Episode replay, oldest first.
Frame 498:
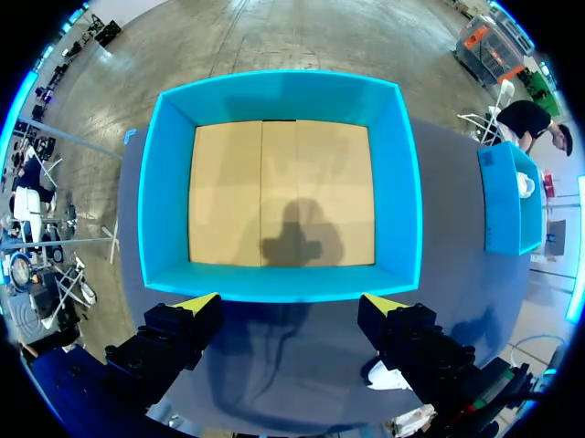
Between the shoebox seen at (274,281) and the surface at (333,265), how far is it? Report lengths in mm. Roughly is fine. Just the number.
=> 130
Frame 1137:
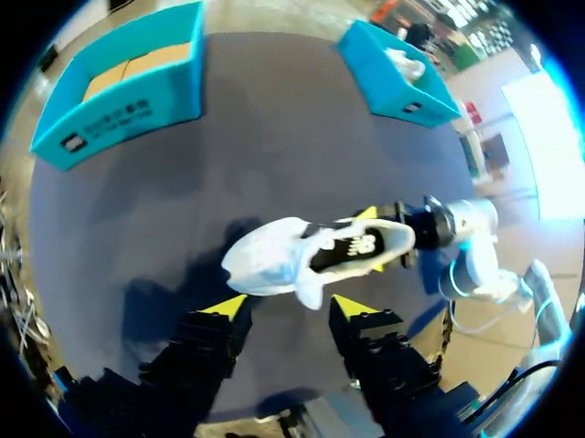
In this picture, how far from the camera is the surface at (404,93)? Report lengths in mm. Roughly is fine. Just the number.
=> 308
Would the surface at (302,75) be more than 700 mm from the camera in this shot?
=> No.
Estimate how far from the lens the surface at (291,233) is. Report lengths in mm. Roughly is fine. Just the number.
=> 258
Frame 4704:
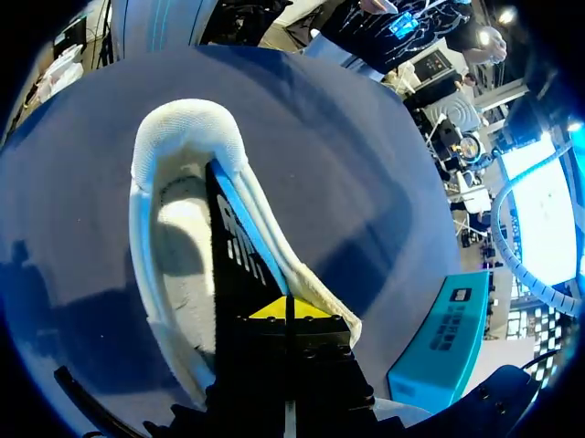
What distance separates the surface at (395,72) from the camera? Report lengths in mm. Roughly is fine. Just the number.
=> 2473
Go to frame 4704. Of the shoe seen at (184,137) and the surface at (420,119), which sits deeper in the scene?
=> surface at (420,119)
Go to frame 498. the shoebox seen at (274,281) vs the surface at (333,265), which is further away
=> surface at (333,265)
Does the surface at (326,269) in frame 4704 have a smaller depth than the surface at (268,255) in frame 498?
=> Yes.
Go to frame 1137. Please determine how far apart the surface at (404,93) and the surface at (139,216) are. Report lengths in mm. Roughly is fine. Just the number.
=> 587
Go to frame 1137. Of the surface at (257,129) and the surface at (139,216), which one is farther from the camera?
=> surface at (257,129)
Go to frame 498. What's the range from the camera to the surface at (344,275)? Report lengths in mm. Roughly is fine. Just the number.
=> 282
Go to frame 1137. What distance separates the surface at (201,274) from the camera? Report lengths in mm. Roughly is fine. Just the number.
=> 276
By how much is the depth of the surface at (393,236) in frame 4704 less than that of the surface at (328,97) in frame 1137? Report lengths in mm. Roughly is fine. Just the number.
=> 82
